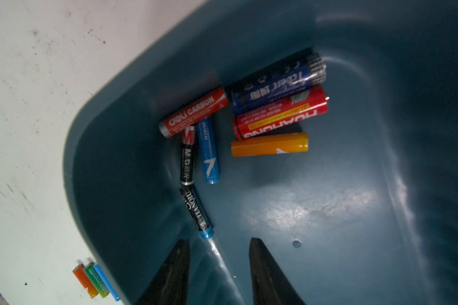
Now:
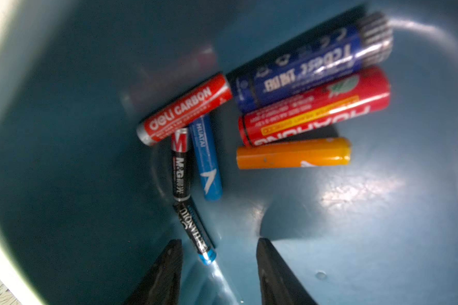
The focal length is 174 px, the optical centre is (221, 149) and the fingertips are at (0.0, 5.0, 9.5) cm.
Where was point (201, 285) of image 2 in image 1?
[200, 260]
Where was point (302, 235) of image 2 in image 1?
[280, 208]
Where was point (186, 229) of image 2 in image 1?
[190, 209]
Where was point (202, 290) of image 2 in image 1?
[201, 265]
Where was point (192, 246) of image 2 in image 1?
[194, 224]
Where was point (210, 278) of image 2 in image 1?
[208, 254]
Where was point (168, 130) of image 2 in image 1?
[182, 126]
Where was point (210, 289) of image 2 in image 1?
[207, 264]
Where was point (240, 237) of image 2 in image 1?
[232, 215]
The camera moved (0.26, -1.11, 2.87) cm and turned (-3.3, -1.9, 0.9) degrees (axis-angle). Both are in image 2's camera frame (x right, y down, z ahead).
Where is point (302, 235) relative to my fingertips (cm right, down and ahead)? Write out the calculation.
In image 1: (280, 208)
Lens distortion: small
With the camera's turn undone = (280, 208) rotated by (3.3, 1.9, -0.9) degrees = (286, 197)
Disparity in y = 197 - 235 = -38 px
Pixels from centre = 197 - 149 = 48 px
Depth = (focal length * move down - pixels from centre * move ahead) / disparity = (174 * (-1.11) - 48 * 2.87) / (-38) = (-193.14 - 137.76) / (-38) = -330.9 / (-38) = 8.7 cm
Right of the camera ~ 4.1 cm
Down from the camera ~ 4.1 cm
From the fingertips = (right, down, depth) - fingertips = (4.1, 4.1, 8.7) - (0.0, 5.0, 9.5) = (4.1, -0.9, -0.8) cm
Between the fingers? maybe
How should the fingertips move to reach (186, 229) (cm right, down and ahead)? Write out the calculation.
In image 1: (190, 209)
Lens distortion: small
With the camera's turn undone = (190, 209) rotated by (3.3, 1.9, -0.9) degrees = (197, 198)
Disparity in y = 198 - 229 = -31 px
Pixels from centre = 198 - 149 = 49 px
Depth = (focal length * move down - pixels from centre * move ahead) / disparity = (174 * (-1.11) - 49 * 2.87) / (-31) = (-193.14 - 140.63) / (-31) = -333.77 / (-31) = 10.8 cm
Right of the camera ~ -2.2 cm
Down from the camera ~ 4.7 cm
From the fingertips = (right, down, depth) - fingertips = (-2.2, 4.7, 10.8) - (0.0, 5.0, 9.5) = (-2.2, -0.3, 1.3) cm
Between the fingers? maybe
